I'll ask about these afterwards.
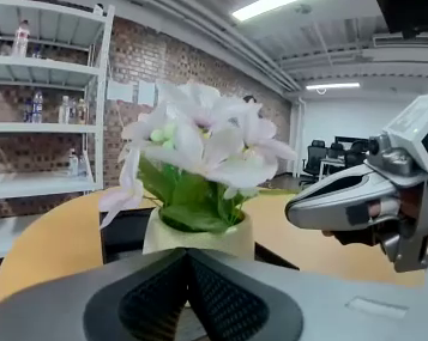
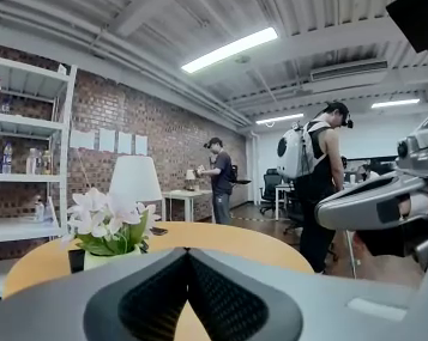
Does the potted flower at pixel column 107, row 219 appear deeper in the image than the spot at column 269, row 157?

Nope.

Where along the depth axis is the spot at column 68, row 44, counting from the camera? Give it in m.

About 1.44 m.

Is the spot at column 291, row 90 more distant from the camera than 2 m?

Yep.

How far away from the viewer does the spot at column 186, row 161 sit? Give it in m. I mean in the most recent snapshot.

About 3.36 m.

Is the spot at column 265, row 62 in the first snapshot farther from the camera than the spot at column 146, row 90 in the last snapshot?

Yep.

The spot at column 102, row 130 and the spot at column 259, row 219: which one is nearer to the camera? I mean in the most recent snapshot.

The spot at column 102, row 130.

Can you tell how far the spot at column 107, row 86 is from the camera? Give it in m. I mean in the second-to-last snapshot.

About 1.53 m.

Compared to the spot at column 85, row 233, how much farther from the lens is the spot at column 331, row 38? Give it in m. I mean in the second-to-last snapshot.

About 2.20 m.

